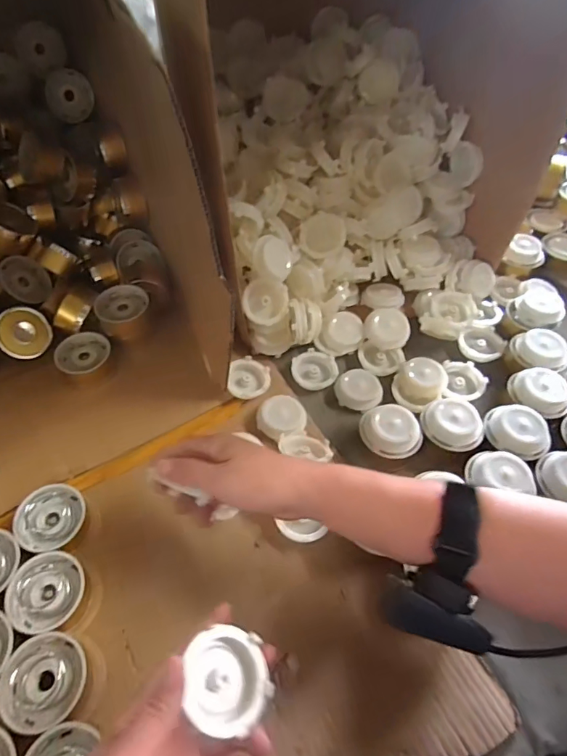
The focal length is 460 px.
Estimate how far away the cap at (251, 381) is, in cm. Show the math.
Edges: (227, 378), (271, 378)
Actual size ≈ 5.5 cm
Apparent size = 271 - 227 = 44 px
Distance = focal length * actual size / apparent size = 460 * 5.5 / 44 = 57.5 cm
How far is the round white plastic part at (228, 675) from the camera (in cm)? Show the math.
Edges: (226, 623), (226, 741)
Actual size ≈ 7.6 cm
Apparent size = 741 - 623 = 118 px
Distance = focal length * actual size / apparent size = 460 * 7.6 / 118 = 29.6 cm
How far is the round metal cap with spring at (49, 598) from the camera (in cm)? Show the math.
Edges: (45, 552), (45, 633)
Actual size ≈ 7.3 cm
Apparent size = 633 - 552 = 81 px
Distance = focal length * actual size / apparent size = 460 * 7.3 / 81 = 41.5 cm
